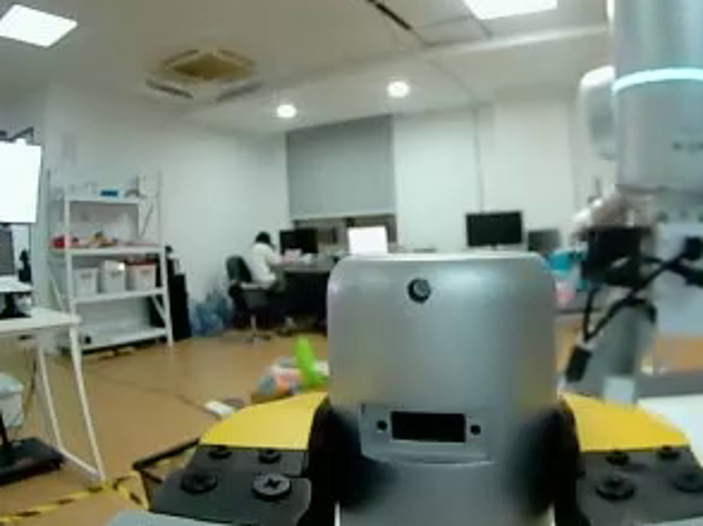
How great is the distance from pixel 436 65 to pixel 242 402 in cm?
320.2

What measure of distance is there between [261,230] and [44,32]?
3517 millimetres

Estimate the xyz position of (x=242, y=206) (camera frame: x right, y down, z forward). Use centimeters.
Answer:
(-129.7, -62.8, 589.8)

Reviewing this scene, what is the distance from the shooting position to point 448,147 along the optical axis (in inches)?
203.23

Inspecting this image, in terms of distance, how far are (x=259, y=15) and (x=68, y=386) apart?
3037 millimetres

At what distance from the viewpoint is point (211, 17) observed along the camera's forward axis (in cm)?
327.5

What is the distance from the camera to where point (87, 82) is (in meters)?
4.317

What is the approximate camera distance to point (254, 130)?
19.755 feet

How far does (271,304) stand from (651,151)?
205.15 inches

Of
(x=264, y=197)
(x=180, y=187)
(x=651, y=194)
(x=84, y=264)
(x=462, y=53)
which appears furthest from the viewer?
(x=264, y=197)

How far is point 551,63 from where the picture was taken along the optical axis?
4.112 m

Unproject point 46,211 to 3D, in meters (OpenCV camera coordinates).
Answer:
(-2.974, -0.354, 4.248)

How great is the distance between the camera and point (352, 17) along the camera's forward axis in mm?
3401

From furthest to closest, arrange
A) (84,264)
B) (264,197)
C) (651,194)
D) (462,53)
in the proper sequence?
1. (264,197)
2. (84,264)
3. (462,53)
4. (651,194)

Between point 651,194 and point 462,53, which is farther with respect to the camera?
point 462,53

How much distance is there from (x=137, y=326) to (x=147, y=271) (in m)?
0.580

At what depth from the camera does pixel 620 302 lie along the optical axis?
28.1cm

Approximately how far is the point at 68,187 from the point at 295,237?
2674 mm

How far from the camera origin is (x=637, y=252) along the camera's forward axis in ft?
0.925

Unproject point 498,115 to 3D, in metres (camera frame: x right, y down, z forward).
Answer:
(1.496, -1.506, 4.894)

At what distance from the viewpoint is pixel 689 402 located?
55.9cm

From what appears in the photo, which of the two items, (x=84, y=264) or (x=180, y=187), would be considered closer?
(x=84, y=264)

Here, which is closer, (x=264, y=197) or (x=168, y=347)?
(x=168, y=347)
